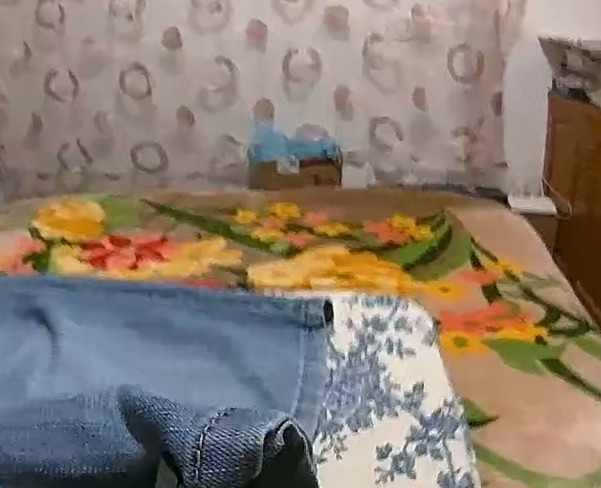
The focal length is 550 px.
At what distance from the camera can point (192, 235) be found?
48.42 inches

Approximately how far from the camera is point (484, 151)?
199.0 centimetres

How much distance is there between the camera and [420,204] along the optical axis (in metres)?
1.401

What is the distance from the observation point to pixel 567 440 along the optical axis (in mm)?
611

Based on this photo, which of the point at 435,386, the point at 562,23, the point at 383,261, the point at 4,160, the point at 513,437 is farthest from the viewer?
the point at 4,160

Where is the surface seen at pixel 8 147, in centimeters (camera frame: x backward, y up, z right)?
(-210.2, 44.2, -118.9)

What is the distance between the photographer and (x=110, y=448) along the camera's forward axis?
0.109 m

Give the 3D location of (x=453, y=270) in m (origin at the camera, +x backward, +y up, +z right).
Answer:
(-1.056, -0.044, 0.296)

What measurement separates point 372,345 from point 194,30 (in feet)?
5.971

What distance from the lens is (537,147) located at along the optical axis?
6.569 feet

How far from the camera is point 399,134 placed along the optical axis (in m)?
2.012

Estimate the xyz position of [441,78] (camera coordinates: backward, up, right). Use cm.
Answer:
(-192.1, 59.8, 51.5)

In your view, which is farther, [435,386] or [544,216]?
[544,216]

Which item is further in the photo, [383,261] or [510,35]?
[510,35]

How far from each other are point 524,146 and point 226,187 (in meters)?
1.157

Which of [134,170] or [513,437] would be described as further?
[134,170]

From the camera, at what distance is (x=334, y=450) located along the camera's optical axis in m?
0.272

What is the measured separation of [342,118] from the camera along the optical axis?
2024mm

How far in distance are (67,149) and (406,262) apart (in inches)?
61.88

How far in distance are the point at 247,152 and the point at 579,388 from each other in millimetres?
1587

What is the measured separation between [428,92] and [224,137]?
0.765 m

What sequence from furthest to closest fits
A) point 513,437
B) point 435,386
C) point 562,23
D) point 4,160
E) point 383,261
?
point 4,160
point 562,23
point 383,261
point 513,437
point 435,386

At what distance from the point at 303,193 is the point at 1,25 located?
1.451 metres
